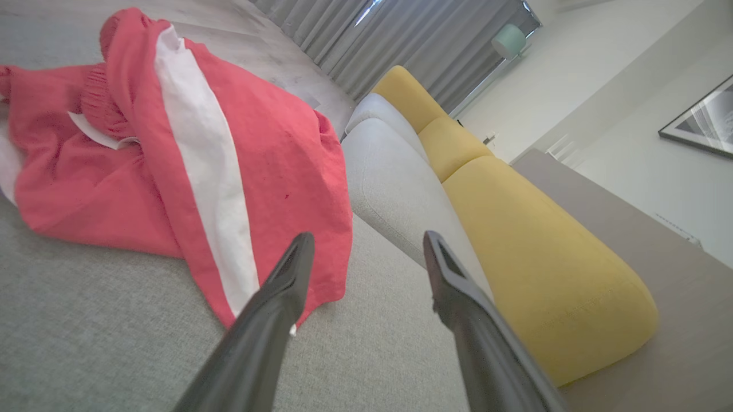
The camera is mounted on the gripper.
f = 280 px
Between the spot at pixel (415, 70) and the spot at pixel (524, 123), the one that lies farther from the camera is the spot at pixel (415, 70).
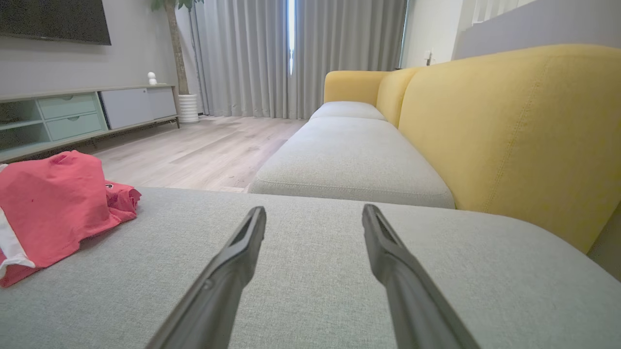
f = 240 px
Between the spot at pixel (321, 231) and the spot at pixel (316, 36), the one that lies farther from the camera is the spot at pixel (316, 36).
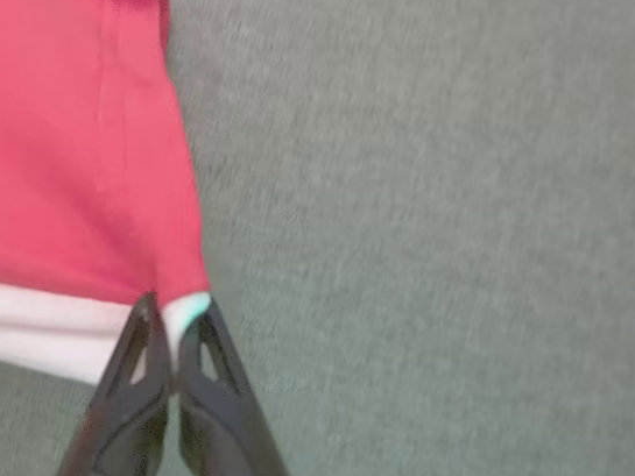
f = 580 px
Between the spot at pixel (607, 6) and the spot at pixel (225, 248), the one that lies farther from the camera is the spot at pixel (607, 6).
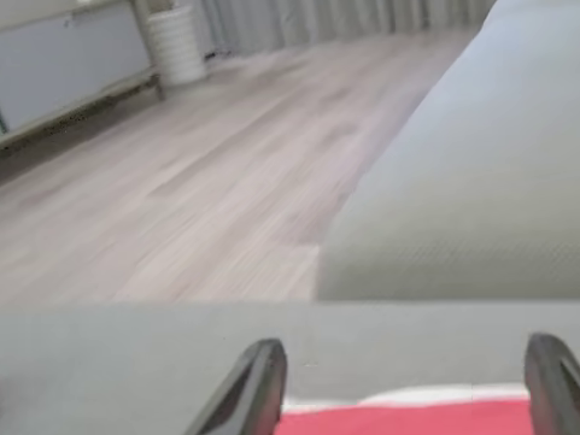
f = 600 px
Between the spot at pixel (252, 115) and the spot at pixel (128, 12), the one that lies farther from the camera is the spot at pixel (128, 12).
